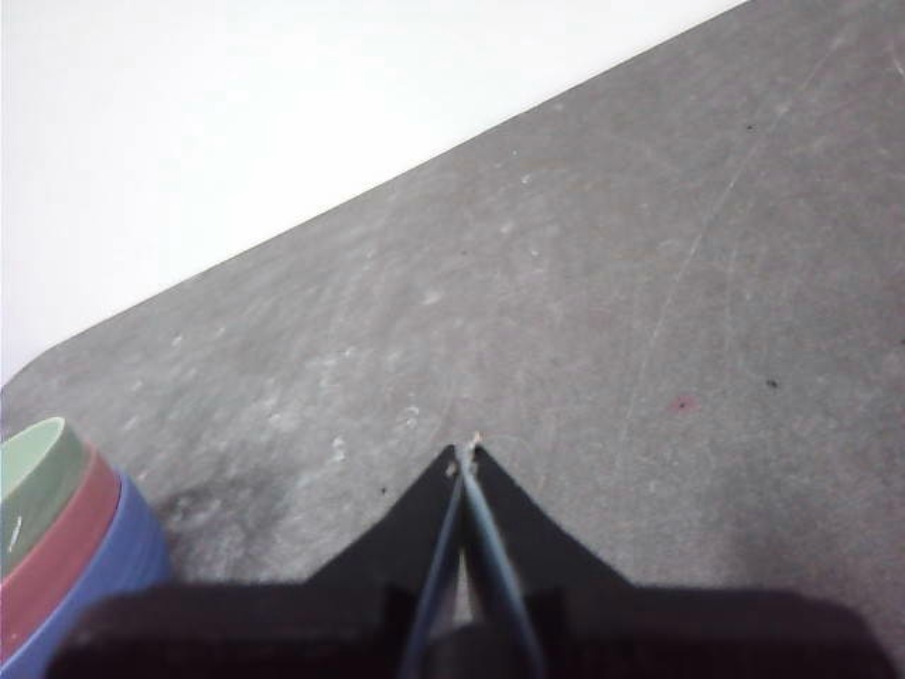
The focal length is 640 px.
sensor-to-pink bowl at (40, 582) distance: 27 cm
